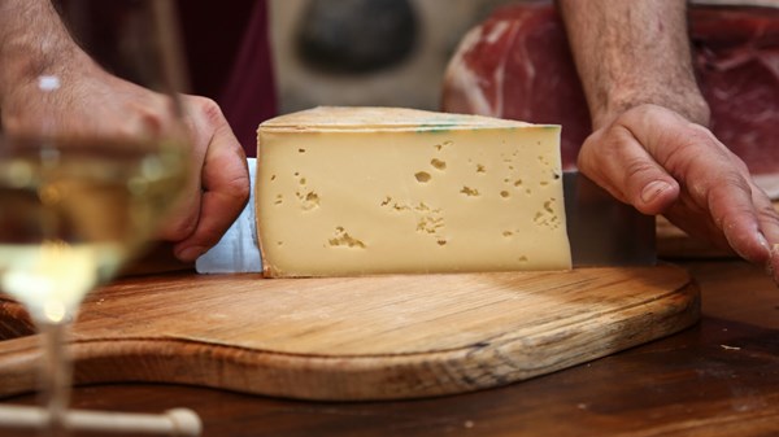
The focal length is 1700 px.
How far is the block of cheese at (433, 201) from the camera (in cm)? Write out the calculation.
Opposite edges: (254, 193), (562, 184)
True size ≈ 16.9 cm
Apparent size = √((562 − 254)² + (193 − 184)²) = 308 px
Distance from the camera = focal length × true size ÷ apparent size = 1700 × 16.9 ÷ 308 = 93.3 cm
